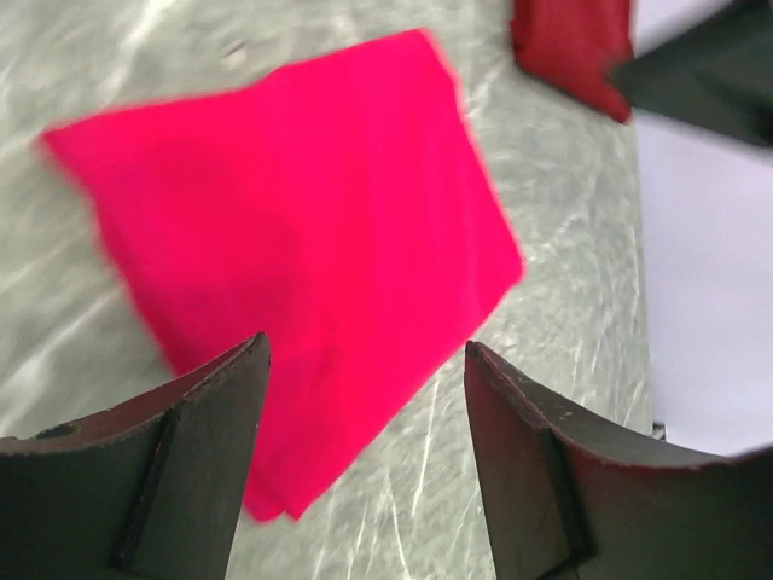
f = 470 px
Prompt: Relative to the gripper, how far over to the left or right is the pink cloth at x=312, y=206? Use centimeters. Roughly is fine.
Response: Left by 4 centimetres

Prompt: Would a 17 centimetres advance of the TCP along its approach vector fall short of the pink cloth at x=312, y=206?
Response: Nope

